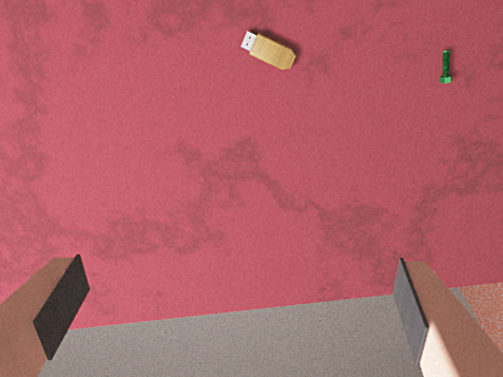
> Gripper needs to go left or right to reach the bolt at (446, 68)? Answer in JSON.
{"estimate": "right"}
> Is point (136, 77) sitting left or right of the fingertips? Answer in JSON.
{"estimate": "left"}
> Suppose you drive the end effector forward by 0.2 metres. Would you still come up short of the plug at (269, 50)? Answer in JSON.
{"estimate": true}
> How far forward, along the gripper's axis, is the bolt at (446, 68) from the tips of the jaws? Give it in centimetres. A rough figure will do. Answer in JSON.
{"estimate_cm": 28}
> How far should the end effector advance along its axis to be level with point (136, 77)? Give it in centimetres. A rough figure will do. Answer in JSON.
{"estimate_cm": 28}
